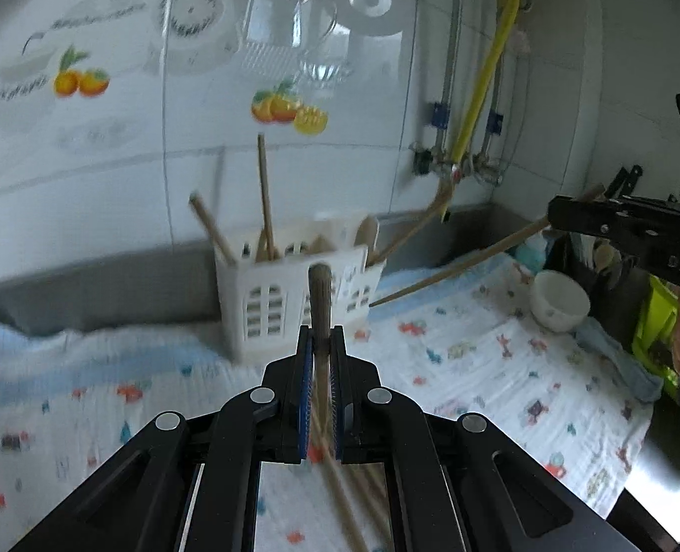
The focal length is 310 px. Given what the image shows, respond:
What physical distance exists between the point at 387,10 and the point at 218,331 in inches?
19.18

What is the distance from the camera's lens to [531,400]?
32.3 cm

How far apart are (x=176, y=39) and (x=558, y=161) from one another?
0.671 m

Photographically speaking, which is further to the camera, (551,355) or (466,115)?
(466,115)

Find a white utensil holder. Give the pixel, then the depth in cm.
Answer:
(293, 292), 30.0 cm

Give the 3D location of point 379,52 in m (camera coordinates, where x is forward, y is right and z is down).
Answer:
(0.330, 0.058, -0.298)

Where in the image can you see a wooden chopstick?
(320, 289)

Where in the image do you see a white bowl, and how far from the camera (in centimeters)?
(560,299), 47.5 centimeters

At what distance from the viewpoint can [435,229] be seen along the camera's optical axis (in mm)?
541

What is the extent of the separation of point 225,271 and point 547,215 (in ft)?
0.825

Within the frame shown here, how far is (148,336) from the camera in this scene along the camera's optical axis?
31.2 cm

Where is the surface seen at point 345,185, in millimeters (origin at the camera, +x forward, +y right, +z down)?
(420, 9, -127)

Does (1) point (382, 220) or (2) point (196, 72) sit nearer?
(2) point (196, 72)

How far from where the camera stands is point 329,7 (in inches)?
10.36

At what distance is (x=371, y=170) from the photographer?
42.9 cm

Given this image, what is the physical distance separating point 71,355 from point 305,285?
303 mm

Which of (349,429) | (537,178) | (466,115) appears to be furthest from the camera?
(537,178)

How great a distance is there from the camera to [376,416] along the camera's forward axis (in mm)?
78

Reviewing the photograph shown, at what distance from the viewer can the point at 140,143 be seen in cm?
24.8

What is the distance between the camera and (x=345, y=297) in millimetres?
352
